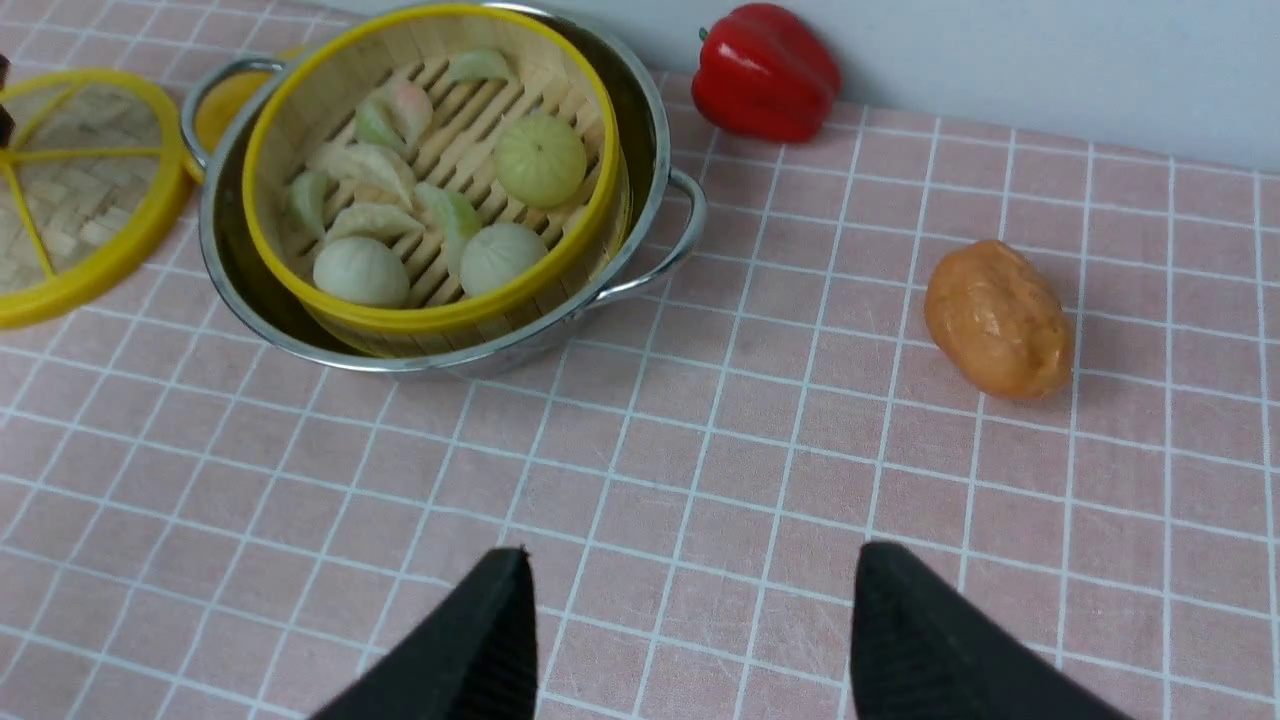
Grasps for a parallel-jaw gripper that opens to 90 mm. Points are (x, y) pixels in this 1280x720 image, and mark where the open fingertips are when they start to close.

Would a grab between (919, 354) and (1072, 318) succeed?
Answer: Yes

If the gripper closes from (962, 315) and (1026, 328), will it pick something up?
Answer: No

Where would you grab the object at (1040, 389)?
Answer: [[911, 314], [1078, 342]]

